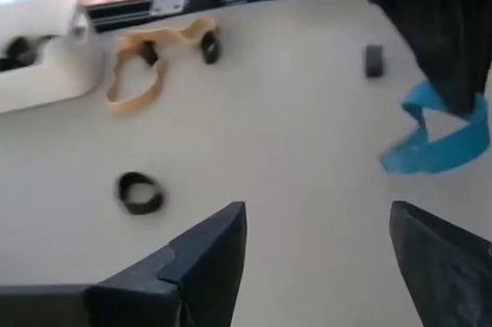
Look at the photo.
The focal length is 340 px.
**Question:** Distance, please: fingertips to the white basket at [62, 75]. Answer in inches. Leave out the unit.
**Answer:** 16.8

